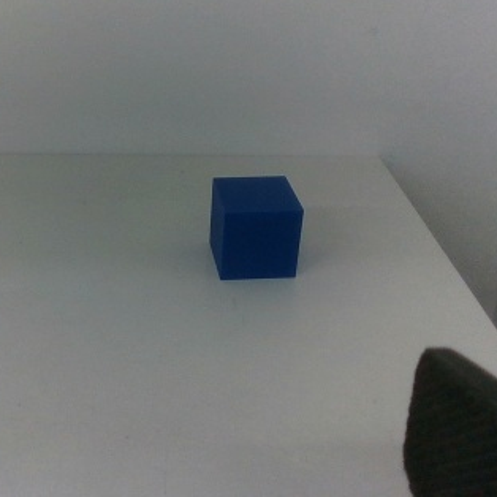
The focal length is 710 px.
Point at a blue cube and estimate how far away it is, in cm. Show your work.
Pixel: (257, 212)
Edge pixels: (257, 178), (257, 277)
Apparent span = 277 - 178 = 99 px
Real span ≈ 6.7 cm
Depth = focal length * real span / apparent span = 710 * 6.7 / 99 = 48.1 cm
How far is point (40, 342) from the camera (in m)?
0.41
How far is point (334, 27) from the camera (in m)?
0.61
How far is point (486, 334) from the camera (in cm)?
42.9
